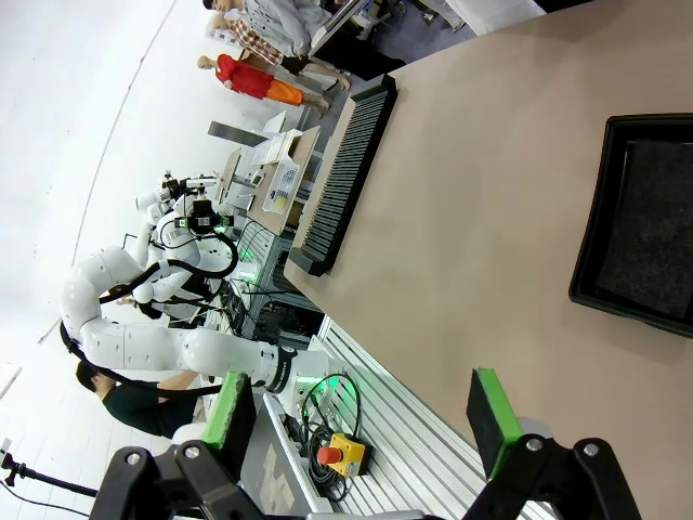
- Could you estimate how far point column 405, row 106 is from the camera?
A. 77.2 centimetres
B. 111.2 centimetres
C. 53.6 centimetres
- A
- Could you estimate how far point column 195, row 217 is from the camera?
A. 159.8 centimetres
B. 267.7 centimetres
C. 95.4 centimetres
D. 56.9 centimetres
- C
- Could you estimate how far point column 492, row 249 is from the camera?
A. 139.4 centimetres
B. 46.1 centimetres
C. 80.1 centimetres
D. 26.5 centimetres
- B
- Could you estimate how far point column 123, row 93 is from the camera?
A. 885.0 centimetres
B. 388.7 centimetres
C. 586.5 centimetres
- B
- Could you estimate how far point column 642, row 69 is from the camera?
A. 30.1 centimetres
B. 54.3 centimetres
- A
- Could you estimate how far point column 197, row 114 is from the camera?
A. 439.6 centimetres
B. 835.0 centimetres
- A
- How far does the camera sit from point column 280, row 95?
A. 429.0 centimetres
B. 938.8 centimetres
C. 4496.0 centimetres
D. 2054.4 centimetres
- A
